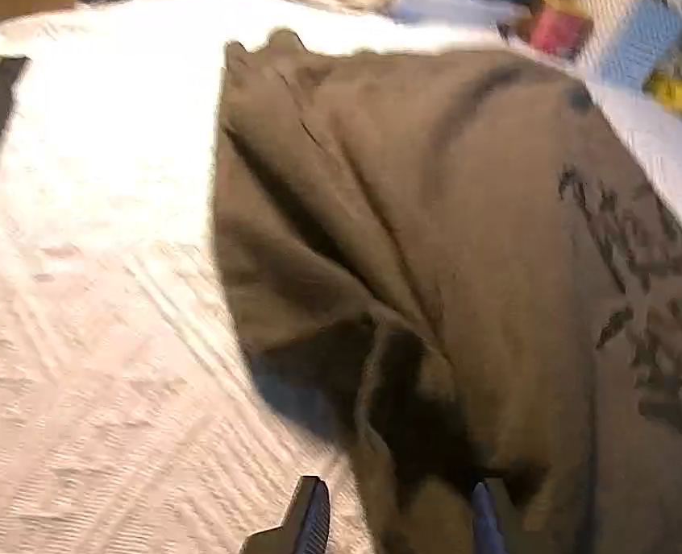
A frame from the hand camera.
**Question:** Camera-to-spot at pixel [584, 438] range? Report lengths in centimetres.
**Answer:** 12.3 centimeters or so.

**Question:** In this picture, how far from the camera is the spot at pixel [201, 376]? Report lengths in centimetres.
**Answer:** Looks like 15.2 centimeters.

**Question:** Is the spot at pixel [438, 358] more than 7 centimeters from where the picture was taken? Write 1 for yes and 0 for no.
**Answer:** 1

**Question:** Of the spot at pixel [503, 543] and the spot at pixel [72, 482], which has the smaller depth?
**Answer:** Pretty sure it's the spot at pixel [503, 543].

**Question:** Any idea how far the spot at pixel [79, 106] is from the spot at pixel [72, 482]? Report lengths in centimetres.
**Answer:** Somewhere around 19.0 centimeters.

**Question:** How much distance separates the camera from the spot at pixel [79, 106]? Report lengths in centimetres.
**Answer:** Its depth is about 22.4 centimeters.

**Question:** Find the distance between the spot at pixel [577, 312] and the camera. Report lengths in centimetres.
**Answer:** The spot at pixel [577, 312] sits about 15.6 centimeters away.

